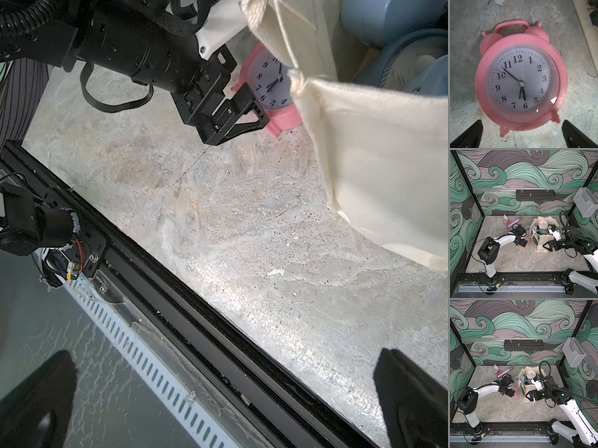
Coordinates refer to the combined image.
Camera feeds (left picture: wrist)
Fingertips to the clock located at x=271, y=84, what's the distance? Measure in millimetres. Around 356 millimetres, I'd say.
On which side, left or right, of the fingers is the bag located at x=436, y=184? Confirmed: right.
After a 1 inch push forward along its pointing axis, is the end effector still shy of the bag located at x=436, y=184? Yes
